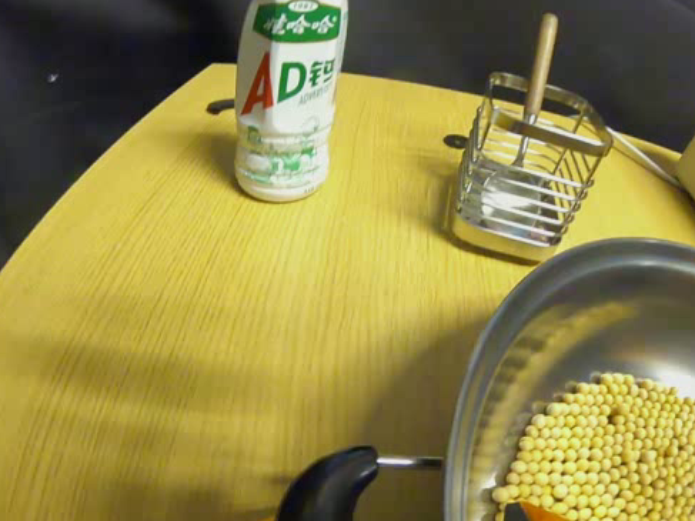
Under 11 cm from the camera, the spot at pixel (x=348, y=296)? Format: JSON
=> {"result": false}
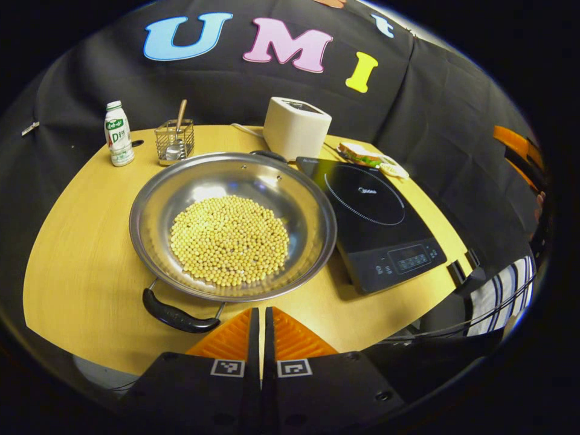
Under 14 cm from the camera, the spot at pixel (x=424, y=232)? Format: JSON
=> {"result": false}
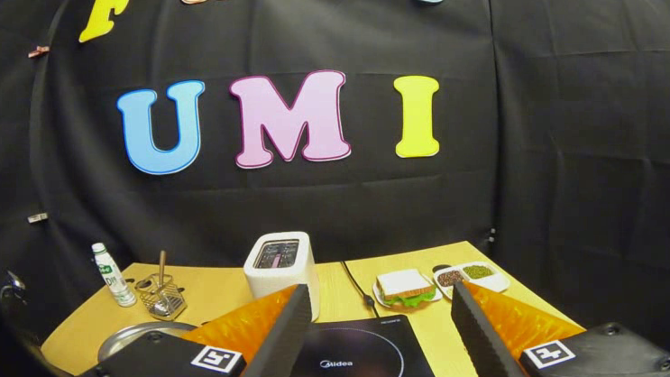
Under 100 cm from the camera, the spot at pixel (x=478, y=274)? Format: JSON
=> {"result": true}
